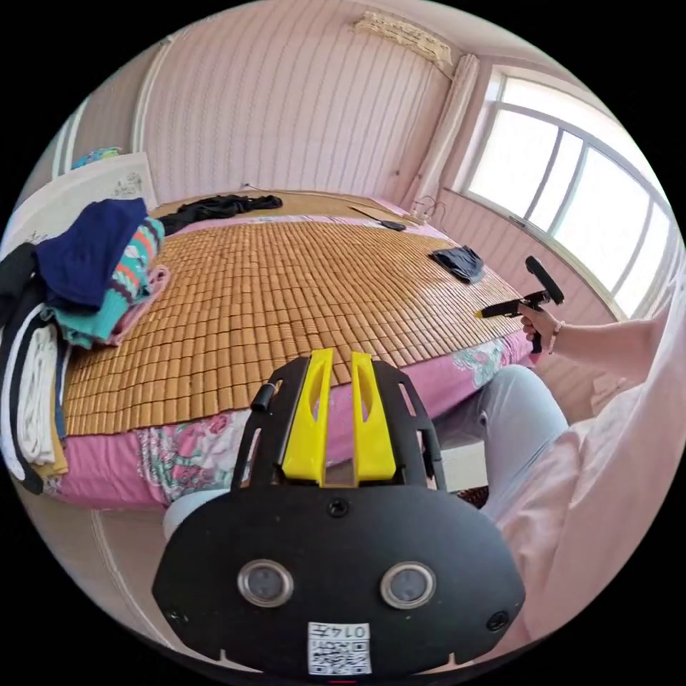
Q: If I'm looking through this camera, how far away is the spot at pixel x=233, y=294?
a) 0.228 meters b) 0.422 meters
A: b
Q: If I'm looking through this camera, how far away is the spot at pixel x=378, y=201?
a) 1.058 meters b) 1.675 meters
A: b
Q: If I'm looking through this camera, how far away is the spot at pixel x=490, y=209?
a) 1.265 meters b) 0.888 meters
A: a
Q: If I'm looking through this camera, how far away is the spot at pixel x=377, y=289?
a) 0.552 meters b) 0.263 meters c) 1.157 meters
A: a
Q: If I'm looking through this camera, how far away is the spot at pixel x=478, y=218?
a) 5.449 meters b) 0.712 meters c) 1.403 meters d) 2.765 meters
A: c
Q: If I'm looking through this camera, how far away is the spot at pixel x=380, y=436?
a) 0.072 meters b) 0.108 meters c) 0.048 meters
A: a
